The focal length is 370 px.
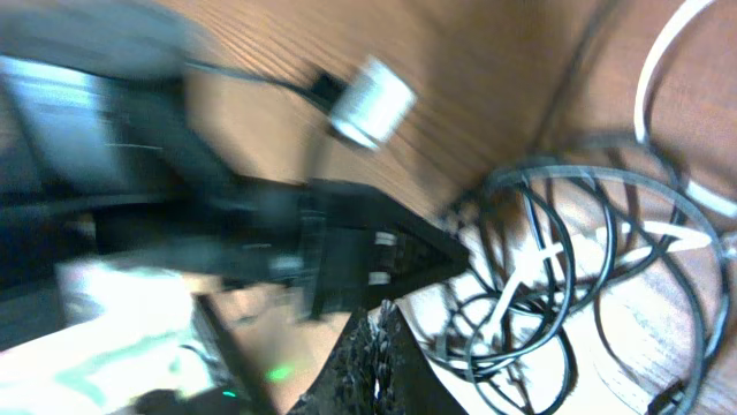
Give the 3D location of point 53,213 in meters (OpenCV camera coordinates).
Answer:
(-0.116, 0.003, 0.138)

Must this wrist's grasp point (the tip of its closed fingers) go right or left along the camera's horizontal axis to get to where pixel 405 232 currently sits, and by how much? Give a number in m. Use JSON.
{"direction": "right", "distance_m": 0.022}

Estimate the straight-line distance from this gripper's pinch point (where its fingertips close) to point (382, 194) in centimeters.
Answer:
10.5

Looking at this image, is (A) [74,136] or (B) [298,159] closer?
(A) [74,136]

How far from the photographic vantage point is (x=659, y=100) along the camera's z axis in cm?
18.0

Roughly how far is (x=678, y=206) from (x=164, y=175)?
232mm

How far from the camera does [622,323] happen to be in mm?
198

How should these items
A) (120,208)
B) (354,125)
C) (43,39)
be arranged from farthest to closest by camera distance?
(354,125) → (120,208) → (43,39)

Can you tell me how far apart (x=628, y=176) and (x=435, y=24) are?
161mm

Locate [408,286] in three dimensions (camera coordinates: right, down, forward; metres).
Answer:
(0.024, 0.045, 0.208)

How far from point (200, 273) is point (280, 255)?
1.43 inches

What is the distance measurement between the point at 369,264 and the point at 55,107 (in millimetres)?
134

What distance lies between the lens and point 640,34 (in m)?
0.183

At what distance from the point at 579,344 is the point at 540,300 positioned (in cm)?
3.1

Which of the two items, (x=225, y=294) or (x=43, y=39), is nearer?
(x=43, y=39)

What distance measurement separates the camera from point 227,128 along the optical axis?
0.519 meters

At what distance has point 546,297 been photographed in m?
0.225

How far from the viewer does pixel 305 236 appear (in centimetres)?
16.1

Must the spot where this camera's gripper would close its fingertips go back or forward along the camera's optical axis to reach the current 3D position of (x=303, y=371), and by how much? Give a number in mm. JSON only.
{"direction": "back", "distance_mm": 31}

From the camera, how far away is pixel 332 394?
2.82 inches

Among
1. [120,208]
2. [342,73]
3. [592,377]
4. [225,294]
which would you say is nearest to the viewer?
[120,208]

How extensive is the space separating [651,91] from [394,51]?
0.176m

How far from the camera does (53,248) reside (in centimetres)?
14.4

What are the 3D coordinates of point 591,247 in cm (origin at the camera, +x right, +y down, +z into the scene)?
(12.6, 2.3, 20.6)

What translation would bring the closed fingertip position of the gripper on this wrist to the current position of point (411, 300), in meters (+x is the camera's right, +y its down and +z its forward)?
(0.038, 0.042, 0.208)

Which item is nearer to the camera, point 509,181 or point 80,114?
point 80,114

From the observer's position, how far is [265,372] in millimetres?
494
